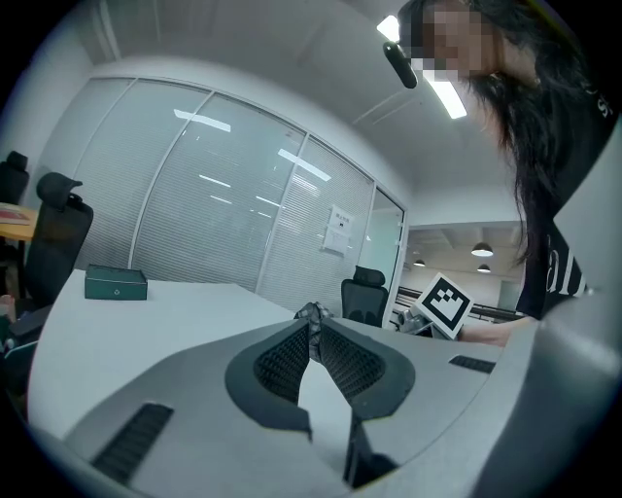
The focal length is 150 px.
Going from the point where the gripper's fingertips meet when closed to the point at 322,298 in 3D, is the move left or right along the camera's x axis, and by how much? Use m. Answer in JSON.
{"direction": "right", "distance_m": 0.097}

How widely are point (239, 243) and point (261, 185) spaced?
51.8 cm

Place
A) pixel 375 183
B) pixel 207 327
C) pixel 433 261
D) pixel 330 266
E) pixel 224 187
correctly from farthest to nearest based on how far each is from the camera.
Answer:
pixel 433 261 → pixel 375 183 → pixel 330 266 → pixel 224 187 → pixel 207 327

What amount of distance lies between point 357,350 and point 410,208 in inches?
112.51

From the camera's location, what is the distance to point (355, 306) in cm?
117.8

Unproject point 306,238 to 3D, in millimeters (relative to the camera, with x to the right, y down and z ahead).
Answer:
(-50, -88, 1359)

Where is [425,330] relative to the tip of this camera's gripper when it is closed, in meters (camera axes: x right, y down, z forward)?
(0.129, 0.046, 0.027)

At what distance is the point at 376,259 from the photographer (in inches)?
74.87

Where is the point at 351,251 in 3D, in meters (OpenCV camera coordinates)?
(0.445, 0.037, 1.625)

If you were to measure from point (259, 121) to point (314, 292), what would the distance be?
1736 millimetres

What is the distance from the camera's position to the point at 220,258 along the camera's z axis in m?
1.018

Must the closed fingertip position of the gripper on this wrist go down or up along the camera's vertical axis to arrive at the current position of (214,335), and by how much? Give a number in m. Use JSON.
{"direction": "down", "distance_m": 0.224}

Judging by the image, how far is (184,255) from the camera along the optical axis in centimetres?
88.2

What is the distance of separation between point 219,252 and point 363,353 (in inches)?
47.26

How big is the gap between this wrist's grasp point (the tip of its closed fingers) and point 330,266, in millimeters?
1412

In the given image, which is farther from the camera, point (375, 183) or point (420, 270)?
point (420, 270)

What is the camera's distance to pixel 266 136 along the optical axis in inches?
43.89

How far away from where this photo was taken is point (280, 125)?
1.165 meters

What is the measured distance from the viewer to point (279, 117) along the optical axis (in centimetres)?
113.2

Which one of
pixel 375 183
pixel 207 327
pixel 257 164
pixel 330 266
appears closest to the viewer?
pixel 207 327

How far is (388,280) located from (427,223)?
3.641ft

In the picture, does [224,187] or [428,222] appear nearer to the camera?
[224,187]

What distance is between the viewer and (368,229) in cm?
173.0

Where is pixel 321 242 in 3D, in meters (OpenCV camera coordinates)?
(0.090, -0.054, 1.433)

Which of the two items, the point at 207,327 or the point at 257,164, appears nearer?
the point at 207,327

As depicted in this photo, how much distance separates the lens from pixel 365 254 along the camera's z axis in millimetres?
1766

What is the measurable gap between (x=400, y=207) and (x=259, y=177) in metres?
2.129
